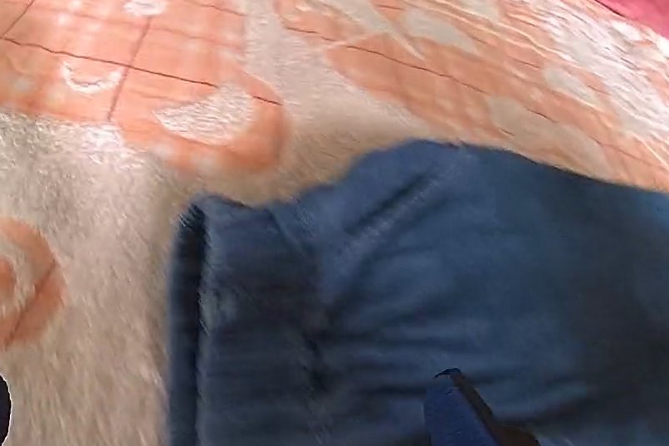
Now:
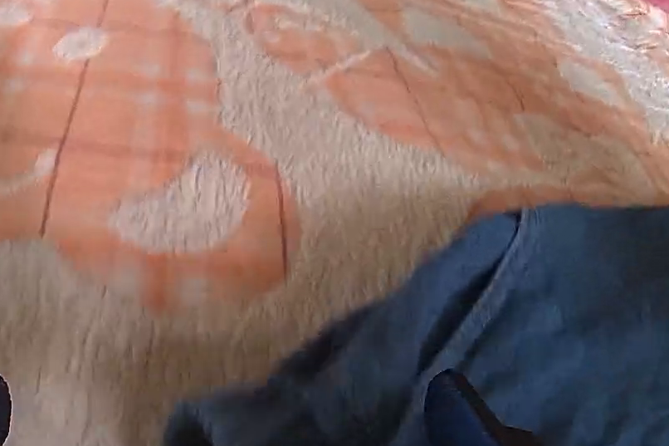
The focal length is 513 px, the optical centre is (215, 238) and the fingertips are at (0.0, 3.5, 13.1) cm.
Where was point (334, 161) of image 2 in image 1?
[323, 101]
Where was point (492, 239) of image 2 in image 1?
[425, 155]
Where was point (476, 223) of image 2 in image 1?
[415, 144]
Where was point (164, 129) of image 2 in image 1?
[201, 66]
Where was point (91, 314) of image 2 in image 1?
[137, 168]
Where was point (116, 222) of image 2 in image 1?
[160, 117]
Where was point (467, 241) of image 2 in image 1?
[403, 153]
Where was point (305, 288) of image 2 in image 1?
[286, 174]
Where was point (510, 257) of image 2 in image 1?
[440, 170]
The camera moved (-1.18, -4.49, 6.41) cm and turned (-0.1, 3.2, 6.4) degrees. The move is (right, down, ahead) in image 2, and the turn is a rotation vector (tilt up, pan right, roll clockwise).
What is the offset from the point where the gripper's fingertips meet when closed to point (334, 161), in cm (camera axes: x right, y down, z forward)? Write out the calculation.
Match in image 1: (323, 101)
Lens distortion: too large to triangulate
Depth by eye ~ 18.5 cm
Right of the camera = (x - centre x) * depth / focal length = (334 - 215) * 18.5 / 513 = 4.3 cm
Down from the camera = (y - centre y) * depth / focal length = (161 - 238) * 18.5 / 513 = -2.8 cm
From the fingertips = (right, down, depth) - fingertips = (4.3, -2.8, 18.5) - (0.0, 3.5, 13.1) = (4.3, -6.3, 5.4) cm
Between the fingers? no
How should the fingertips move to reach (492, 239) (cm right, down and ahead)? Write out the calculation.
Match in image 1: (425, 155)
Lens distortion: too large to triangulate
Depth by eye ~ 14.2 cm
Right of the camera ~ 8.6 cm
Down from the camera ~ 0.0 cm
From the fingertips = (right, down, depth) - fingertips = (8.6, 0.0, 14.2) - (0.0, 3.5, 13.1) = (8.6, -3.5, 1.1) cm
Between the fingers? no
